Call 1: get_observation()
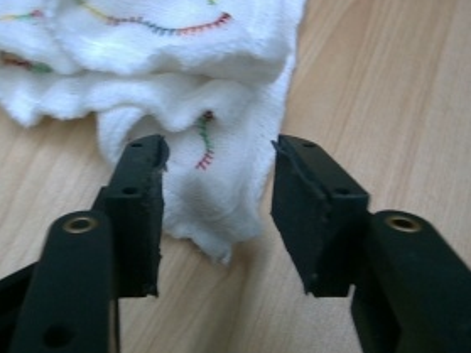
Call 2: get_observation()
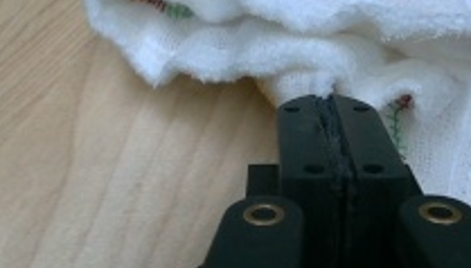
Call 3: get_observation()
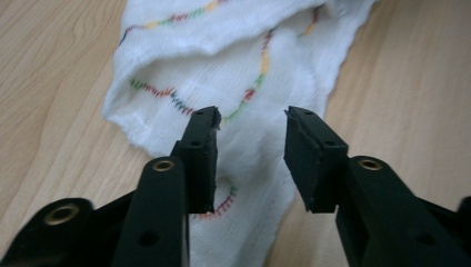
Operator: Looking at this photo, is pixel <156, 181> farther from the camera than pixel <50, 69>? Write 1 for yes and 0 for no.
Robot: 0
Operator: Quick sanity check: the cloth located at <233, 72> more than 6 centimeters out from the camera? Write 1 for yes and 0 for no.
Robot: 1
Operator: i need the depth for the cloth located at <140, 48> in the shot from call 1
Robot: About 12.7 centimeters
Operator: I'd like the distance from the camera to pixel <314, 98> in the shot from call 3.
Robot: About 13.9 centimeters
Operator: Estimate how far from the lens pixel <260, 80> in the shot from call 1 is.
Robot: About 13.0 centimeters
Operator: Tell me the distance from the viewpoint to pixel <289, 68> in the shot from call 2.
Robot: About 11.8 centimeters
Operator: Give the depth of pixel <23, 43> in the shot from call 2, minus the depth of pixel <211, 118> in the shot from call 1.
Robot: 3.1 centimeters
